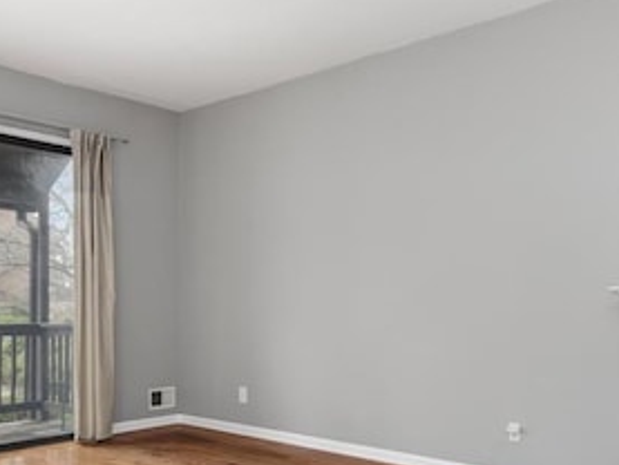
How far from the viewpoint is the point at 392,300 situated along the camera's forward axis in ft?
13.4

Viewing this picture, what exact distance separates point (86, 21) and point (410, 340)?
2700mm

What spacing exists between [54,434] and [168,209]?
2.04 meters

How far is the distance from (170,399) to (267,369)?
110 centimetres

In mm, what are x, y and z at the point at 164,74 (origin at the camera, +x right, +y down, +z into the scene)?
(-1043, -1096, 4761)

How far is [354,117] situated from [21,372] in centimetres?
299

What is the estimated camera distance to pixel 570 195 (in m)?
3.38

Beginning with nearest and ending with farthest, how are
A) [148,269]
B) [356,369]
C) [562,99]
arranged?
[562,99] → [356,369] → [148,269]

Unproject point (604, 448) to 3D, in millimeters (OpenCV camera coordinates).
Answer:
(1506, 1108, 3107)

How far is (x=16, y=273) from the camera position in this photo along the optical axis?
14.9ft

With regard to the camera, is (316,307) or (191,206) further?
(191,206)

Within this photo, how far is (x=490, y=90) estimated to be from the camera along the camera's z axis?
376 cm

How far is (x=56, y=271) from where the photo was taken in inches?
187

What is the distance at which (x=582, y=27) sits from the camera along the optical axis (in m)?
3.46

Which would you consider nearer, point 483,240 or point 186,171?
point 483,240

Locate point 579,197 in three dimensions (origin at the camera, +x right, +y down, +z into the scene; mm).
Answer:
(1410, -161, 3354)

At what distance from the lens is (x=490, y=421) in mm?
3525

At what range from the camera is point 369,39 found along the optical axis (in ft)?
13.5

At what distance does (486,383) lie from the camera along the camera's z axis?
3.57 metres

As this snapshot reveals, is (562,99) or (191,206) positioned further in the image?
(191,206)

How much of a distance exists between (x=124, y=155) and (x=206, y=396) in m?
2.07

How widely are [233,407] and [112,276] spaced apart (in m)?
1.40

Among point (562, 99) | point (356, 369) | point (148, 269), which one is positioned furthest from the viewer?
point (148, 269)
